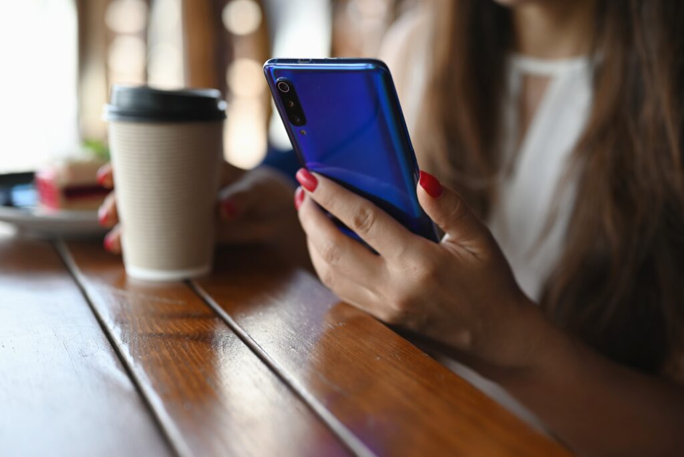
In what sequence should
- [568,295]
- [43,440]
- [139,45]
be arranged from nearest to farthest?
[43,440] < [568,295] < [139,45]

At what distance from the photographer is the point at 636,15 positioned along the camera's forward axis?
110cm

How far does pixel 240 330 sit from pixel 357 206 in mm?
155

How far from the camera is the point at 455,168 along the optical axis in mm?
1325

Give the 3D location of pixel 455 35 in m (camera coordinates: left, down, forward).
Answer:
(-0.23, -0.39, 1.32)

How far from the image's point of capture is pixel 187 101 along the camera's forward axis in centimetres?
68

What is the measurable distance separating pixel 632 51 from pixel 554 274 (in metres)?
0.41

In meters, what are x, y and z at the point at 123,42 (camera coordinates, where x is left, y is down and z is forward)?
(1.44, -1.23, 4.26)

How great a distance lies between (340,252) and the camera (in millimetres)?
645

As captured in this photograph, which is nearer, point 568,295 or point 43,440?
point 43,440

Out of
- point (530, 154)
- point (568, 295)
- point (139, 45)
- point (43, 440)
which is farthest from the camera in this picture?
point (139, 45)

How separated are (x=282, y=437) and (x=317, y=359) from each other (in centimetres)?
12

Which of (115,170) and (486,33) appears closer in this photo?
(115,170)

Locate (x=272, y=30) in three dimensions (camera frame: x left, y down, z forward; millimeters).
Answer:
(506, -1436, 4684)

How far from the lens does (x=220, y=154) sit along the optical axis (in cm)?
75

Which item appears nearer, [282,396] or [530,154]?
[282,396]

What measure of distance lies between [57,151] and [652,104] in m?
3.84

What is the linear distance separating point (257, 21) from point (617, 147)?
3953 millimetres

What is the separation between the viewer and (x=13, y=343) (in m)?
0.53

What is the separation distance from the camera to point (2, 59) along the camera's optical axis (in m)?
3.98

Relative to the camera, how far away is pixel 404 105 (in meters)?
1.51

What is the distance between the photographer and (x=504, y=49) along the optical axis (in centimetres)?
139

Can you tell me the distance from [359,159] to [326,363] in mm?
188
